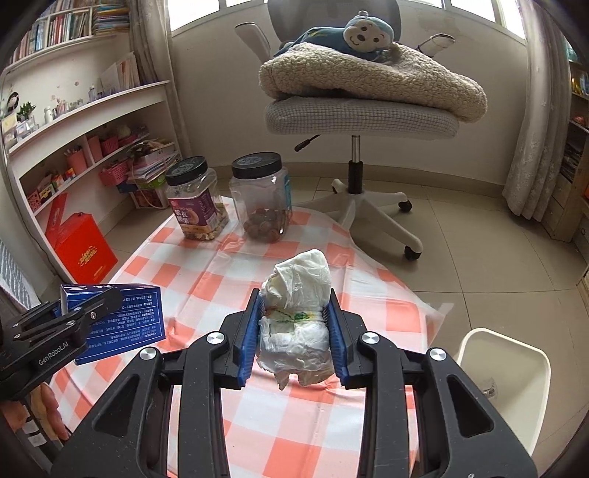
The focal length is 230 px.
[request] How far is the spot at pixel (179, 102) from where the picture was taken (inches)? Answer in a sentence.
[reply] The spot at pixel (179, 102) lies at roughly 42.6 in from the camera.
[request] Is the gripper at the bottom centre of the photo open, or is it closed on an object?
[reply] Closed on an object
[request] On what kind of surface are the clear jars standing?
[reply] A checkered cloth or plastic cover
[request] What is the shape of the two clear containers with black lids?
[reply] The two clear containers are roughly cylindrical.
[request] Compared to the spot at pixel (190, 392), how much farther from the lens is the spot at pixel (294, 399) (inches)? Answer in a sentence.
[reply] The camera's distance to the spot at pixel (294, 399) is greater than its distance to the spot at pixel (190, 392) by 7.1 in.
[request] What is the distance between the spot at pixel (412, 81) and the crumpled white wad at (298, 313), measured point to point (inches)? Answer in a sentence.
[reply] The spot at pixel (412, 81) and the crumpled white wad at (298, 313) sit about 18.9 in from each other.
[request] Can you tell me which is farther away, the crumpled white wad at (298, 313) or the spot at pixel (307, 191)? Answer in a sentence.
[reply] Checking the crumpled white wad at (298, 313) against the spot at pixel (307, 191), the farther from the camera turns out to be the spot at pixel (307, 191).
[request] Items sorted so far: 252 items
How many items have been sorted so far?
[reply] 252 items
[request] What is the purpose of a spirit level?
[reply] A spirit level is used to check whether a surface is perfectly horizontal or vertical.
